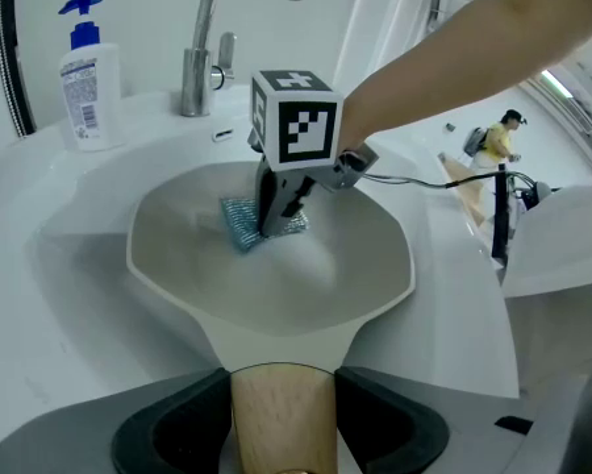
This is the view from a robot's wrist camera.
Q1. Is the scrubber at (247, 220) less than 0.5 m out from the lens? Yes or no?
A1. yes

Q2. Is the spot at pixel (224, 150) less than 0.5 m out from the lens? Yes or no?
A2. yes

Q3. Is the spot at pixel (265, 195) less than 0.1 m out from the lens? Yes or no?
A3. no

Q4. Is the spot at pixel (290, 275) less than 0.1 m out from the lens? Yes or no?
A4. no

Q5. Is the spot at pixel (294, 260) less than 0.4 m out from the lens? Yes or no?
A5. yes

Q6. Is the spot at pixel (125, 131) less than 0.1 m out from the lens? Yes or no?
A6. no

